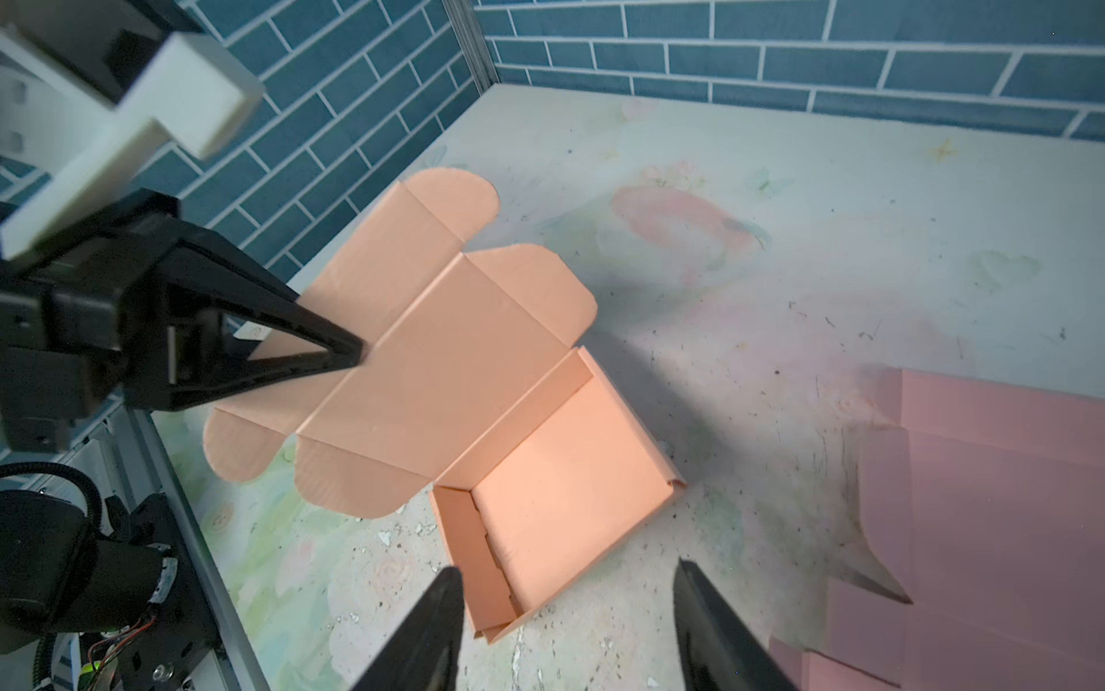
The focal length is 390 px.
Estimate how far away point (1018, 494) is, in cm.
22.9
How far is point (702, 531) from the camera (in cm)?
26.5
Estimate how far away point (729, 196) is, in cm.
41.3
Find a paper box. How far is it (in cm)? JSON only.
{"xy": [473, 406], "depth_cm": 25.7}
